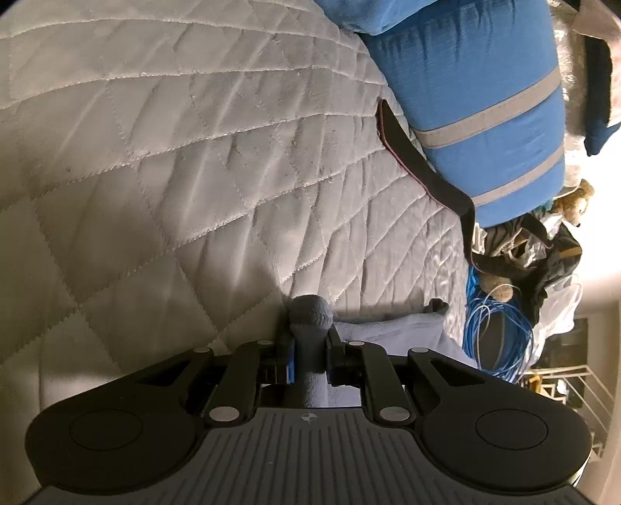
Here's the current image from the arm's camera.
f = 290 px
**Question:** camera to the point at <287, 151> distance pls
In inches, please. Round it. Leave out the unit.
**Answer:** 7

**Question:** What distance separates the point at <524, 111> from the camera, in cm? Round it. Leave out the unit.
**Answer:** 33

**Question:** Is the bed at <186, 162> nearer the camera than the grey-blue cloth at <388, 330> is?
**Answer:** yes

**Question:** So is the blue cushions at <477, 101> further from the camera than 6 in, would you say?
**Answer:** yes

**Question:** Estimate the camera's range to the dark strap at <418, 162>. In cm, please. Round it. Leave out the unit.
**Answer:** 39

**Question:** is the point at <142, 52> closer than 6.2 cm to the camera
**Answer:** no

